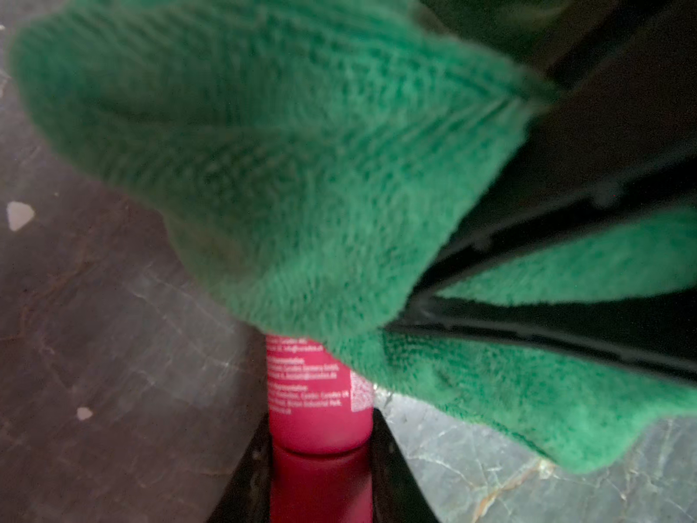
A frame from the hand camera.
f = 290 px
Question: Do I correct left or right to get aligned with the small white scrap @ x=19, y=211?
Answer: Left, that's it.

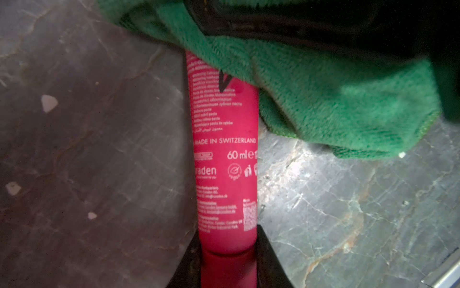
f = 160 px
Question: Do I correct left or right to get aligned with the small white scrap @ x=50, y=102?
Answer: Left, that's it.

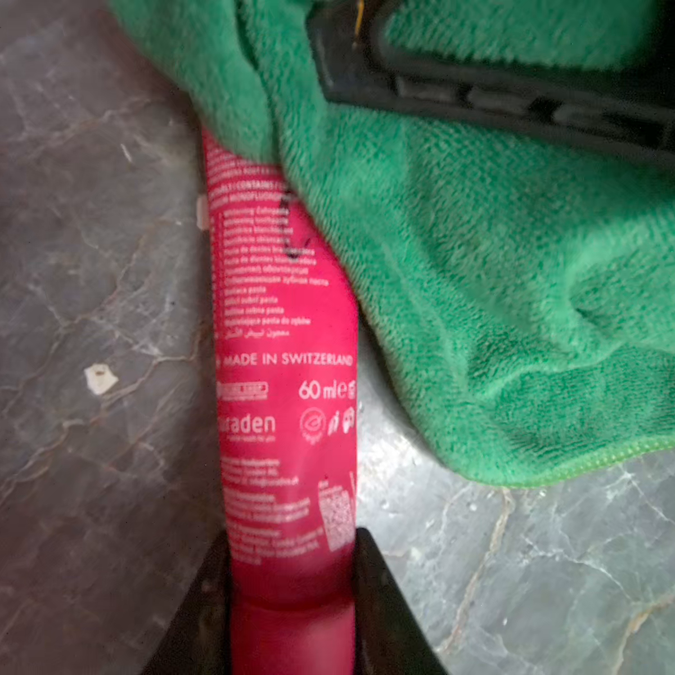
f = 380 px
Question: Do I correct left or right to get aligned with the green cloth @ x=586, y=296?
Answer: Right, that's it.

